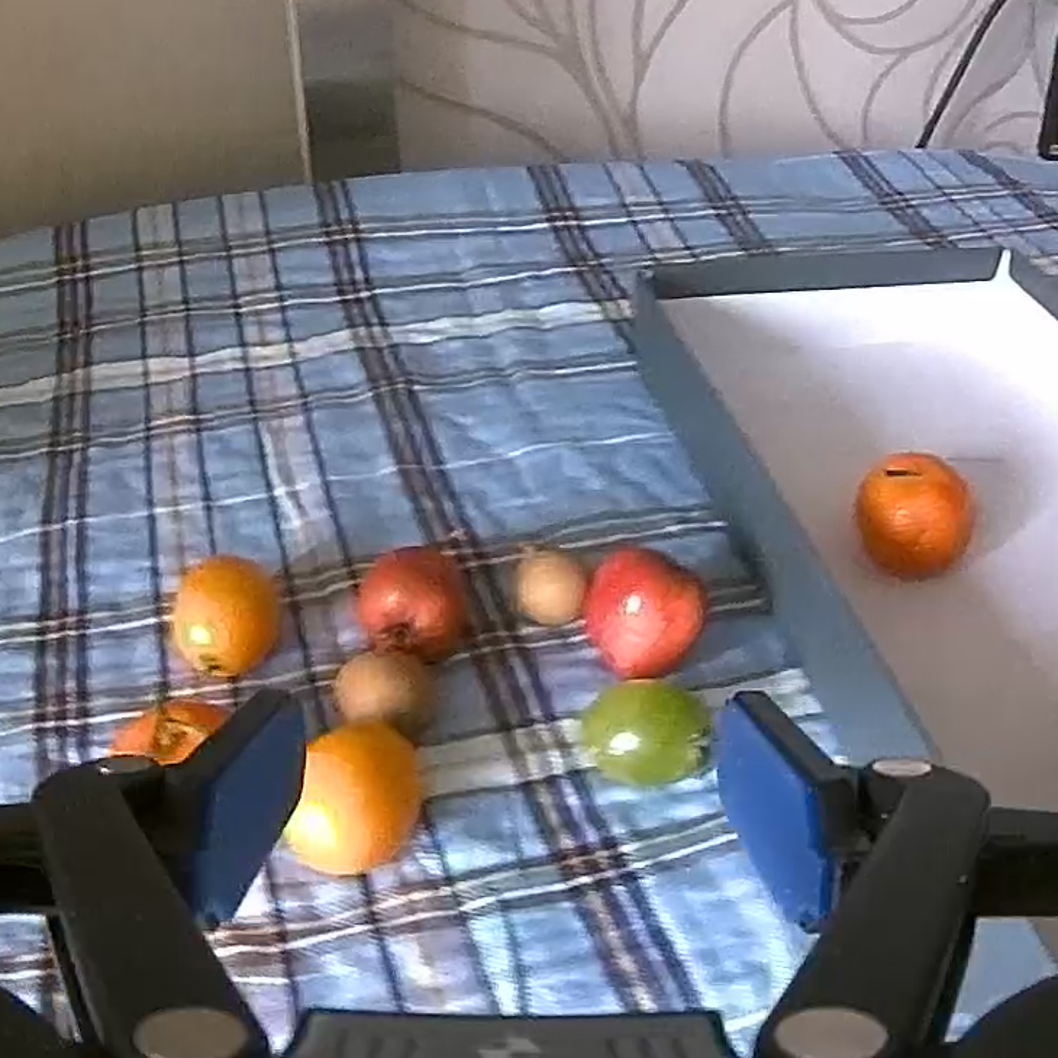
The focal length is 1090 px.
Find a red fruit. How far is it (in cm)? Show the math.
Position in the image: (648, 607)
Edges: (607, 663), (673, 563)
Apparent span = √((673 - 607)² + (663 - 563)²) = 120 px
Real span ≈ 3.2 cm
Depth = focal length × real span / apparent span = 1090 × 3.2 / 120 = 29.1 cm
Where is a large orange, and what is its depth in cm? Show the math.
Position in the image: (915, 503)
Edges: (913, 454), (913, 577)
Apparent span = 577 - 454 = 123 px
Real span ≈ 3.7 cm
Depth = focal length × real span / apparent span = 1090 × 3.7 / 123 = 32.8 cm
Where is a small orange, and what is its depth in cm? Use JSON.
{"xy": [358, 797], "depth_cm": 23.6}
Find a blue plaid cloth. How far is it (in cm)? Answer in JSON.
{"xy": [302, 380], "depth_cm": 41.9}
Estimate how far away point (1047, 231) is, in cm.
52.9
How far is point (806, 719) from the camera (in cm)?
28.0
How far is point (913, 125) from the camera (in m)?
0.736
